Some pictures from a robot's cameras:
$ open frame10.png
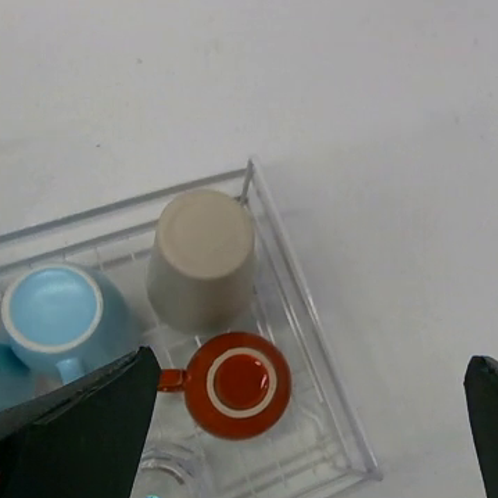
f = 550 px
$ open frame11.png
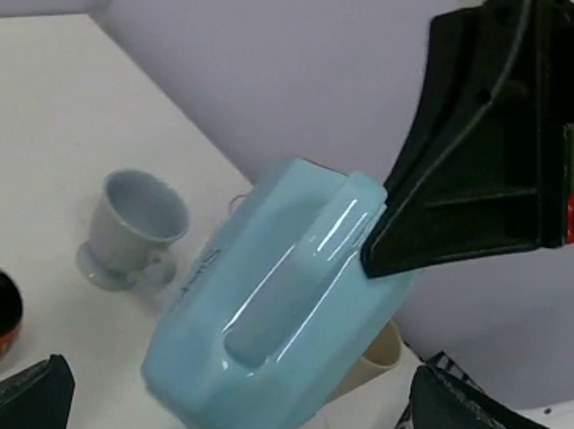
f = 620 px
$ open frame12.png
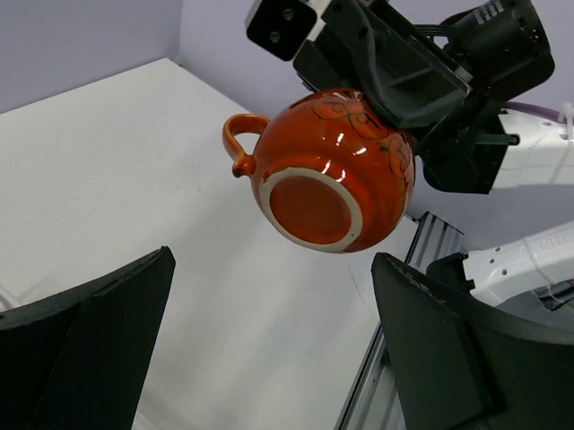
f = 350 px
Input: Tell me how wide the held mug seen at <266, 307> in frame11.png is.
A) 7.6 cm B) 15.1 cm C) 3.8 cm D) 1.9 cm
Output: A) 7.6 cm
